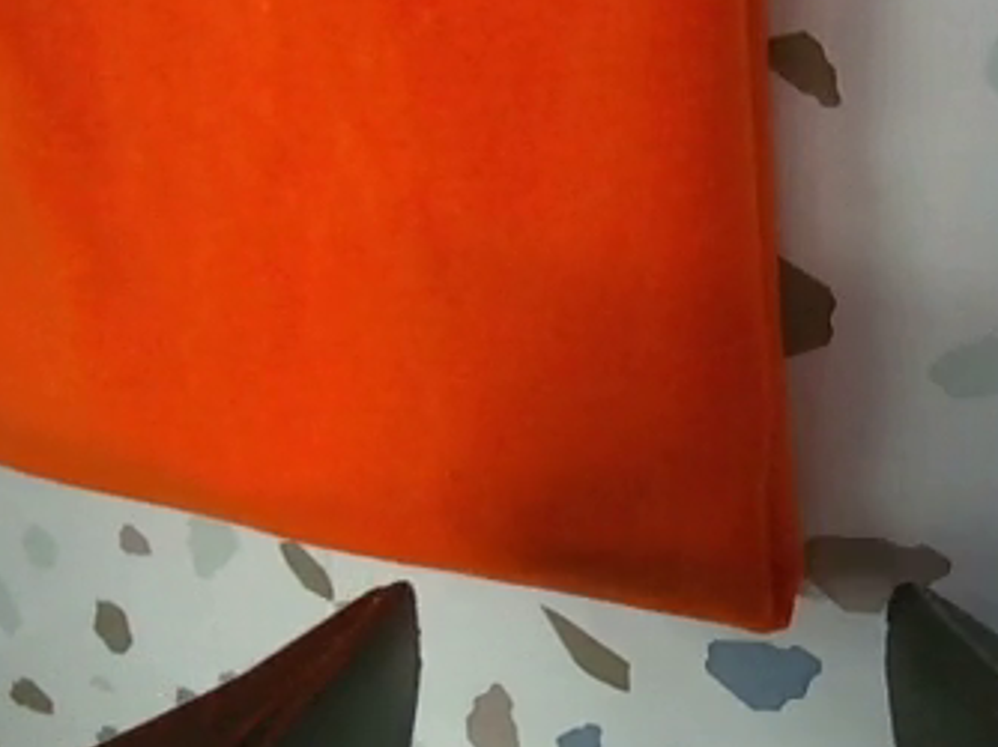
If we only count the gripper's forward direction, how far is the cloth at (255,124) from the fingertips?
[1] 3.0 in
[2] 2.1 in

2

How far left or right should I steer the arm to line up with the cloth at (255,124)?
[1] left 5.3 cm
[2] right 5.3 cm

1

